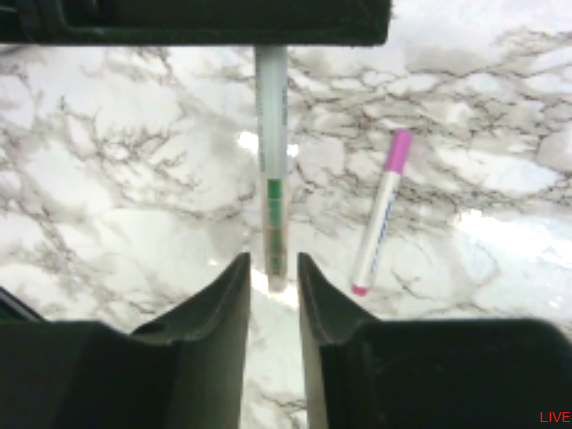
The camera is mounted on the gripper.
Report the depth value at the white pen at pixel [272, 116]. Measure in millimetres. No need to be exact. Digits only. 112
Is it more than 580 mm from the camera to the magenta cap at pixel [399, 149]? No.
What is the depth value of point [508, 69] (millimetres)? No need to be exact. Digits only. 239
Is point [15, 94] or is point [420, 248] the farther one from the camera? point [15, 94]
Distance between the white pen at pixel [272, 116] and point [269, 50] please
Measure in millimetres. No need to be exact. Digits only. 19
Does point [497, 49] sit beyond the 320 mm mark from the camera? No.
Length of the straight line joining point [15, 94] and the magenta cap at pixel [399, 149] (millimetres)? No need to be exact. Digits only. 425
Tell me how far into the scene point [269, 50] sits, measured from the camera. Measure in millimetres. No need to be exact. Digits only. 102
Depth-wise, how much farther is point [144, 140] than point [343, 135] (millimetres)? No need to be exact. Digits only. 60
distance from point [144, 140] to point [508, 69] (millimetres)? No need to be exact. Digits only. 306
